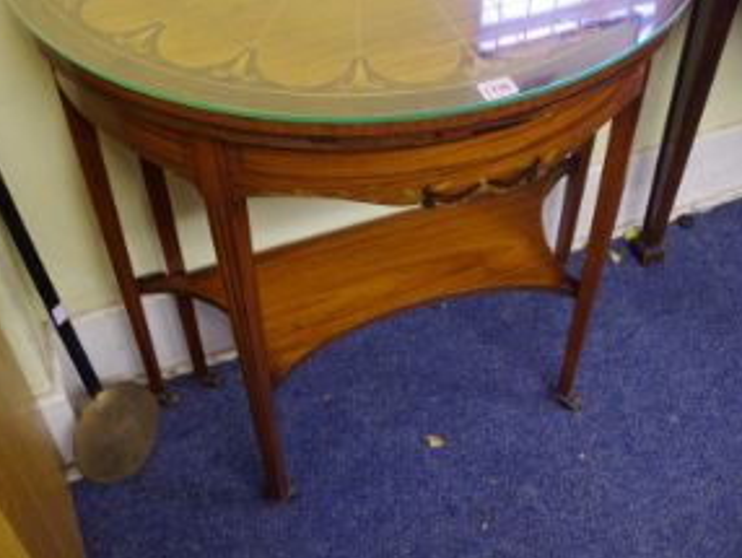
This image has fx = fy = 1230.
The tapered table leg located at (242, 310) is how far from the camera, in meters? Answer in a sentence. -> The camera is 1.70 m from the tapered table leg located at (242, 310).
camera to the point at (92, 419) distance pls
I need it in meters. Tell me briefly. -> Estimated at 2.11 m.
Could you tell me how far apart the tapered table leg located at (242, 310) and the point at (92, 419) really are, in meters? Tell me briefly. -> Roughly 0.57 m in a straight line.
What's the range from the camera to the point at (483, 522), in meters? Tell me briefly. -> Depth: 2.11 m.
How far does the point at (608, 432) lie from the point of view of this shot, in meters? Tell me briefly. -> Roughly 2.26 m.
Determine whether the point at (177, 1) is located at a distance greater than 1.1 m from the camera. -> yep
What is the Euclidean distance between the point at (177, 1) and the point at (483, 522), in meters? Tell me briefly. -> Around 1.05 m, point to point.
